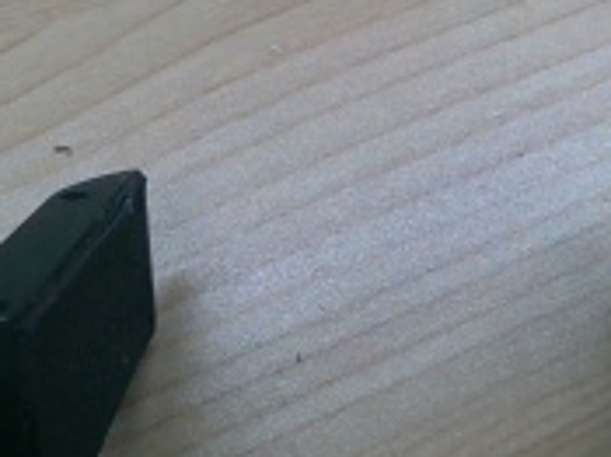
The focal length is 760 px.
Question: I want the one farther from the camera, point (x=511, y=305) or point (x=29, y=294).
Answer: point (x=511, y=305)

Question: Taking point (x=71, y=340) as the reference, how far behind it is point (x=260, y=71) in depth (centimetres)?
Answer: 5.6

Question: Which one is more distant from the lens: point (x=50, y=420) or point (x=361, y=33)?
Answer: point (x=361, y=33)

Question: Roughly how far is point (x=361, y=33) from point (x=29, y=294) in the actual scene (centimetres)?
Answer: 8.3

Question: I want to know how far point (x=19, y=388) is from the camera. (Unit: centimetres)
Answer: 6.4

Question: what's the real distance point (x=511, y=305) to point (x=71, y=340)
(Unit: centimetres)
Answer: 6.4

Question: How far apart are point (x=260, y=71) and point (x=19, y=388) in real space, point to point (centimetres)?
Answer: 7.7

